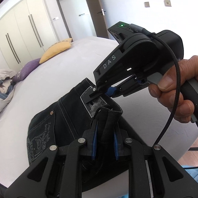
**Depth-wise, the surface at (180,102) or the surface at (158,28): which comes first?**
The surface at (180,102)

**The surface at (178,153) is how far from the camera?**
About 118 mm

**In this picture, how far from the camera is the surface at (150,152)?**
About 63 mm

